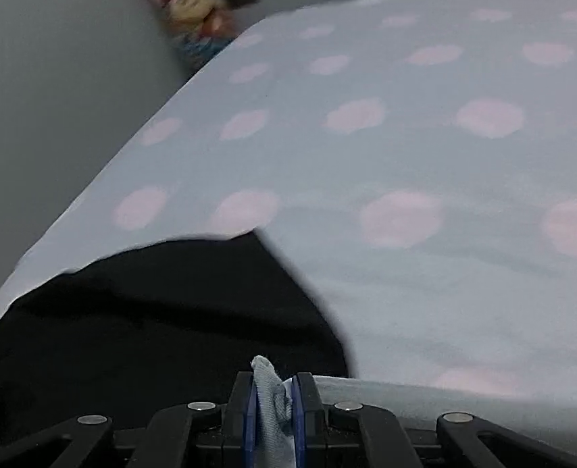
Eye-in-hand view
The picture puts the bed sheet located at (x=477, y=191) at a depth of 0.393 m.
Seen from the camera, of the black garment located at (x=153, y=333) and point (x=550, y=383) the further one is the black garment located at (x=153, y=333).
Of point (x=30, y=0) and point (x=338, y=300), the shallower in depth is point (x=338, y=300).
